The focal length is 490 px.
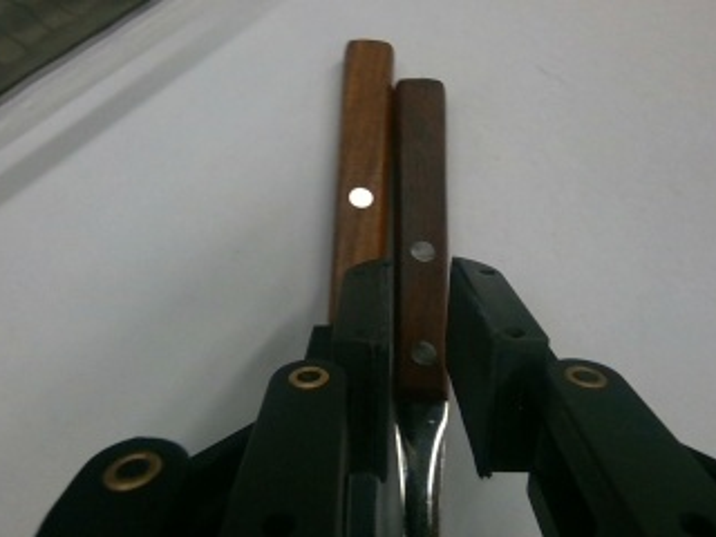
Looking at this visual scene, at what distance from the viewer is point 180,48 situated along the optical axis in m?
0.165

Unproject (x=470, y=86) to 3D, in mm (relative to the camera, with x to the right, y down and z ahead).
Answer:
(38, -60, 159)

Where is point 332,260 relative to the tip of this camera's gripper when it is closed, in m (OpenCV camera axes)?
(-0.021, -0.009, 0.017)

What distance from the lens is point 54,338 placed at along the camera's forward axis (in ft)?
0.402

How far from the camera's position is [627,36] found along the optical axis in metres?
0.170

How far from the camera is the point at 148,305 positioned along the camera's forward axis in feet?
0.414

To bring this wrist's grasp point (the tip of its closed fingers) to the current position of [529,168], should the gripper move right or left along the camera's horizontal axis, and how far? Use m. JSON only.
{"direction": "right", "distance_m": 0.038}

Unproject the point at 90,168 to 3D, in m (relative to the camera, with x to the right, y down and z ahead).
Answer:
(-0.079, -0.029, 0.144)

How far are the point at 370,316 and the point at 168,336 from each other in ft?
0.222

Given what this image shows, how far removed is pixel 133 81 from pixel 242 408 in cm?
11.3

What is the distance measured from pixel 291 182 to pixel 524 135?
7.4cm

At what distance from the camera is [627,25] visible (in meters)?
0.172

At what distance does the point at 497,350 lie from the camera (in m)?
0.069

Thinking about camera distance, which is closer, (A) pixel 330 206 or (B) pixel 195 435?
(B) pixel 195 435

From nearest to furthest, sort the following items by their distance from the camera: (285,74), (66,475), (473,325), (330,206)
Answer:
(473,325), (66,475), (330,206), (285,74)

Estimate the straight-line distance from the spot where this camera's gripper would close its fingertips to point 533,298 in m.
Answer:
0.036

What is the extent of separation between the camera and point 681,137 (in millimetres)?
151

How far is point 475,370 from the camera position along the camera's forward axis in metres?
0.076

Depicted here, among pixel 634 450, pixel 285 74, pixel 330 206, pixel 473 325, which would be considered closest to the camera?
pixel 634 450

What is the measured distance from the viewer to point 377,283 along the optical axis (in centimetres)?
8.7

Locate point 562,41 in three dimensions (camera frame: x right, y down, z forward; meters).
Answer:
(0.073, -0.081, 0.168)

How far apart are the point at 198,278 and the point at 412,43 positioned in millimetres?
108

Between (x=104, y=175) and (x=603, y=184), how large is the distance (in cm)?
14.8

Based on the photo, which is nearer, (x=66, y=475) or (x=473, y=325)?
(x=473, y=325)

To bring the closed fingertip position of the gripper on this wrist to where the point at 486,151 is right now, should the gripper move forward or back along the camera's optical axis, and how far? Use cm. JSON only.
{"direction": "forward", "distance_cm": 3.6}

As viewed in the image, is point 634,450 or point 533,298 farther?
point 533,298

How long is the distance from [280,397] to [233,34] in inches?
5.75
